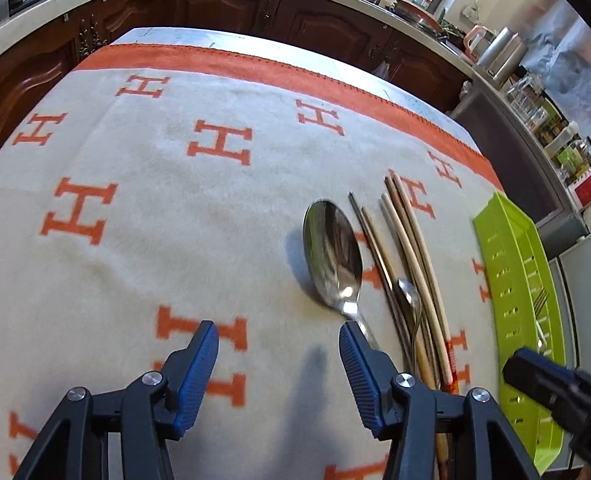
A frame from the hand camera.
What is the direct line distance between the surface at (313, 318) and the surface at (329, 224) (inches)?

2.1 in

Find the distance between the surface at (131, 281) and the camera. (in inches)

4.7 in

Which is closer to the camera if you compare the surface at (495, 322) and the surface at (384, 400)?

The surface at (384, 400)

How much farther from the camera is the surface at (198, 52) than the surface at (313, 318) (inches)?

4.4 in

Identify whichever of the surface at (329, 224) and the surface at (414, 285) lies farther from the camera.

The surface at (414, 285)

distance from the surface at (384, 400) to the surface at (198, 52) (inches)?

14.4 in

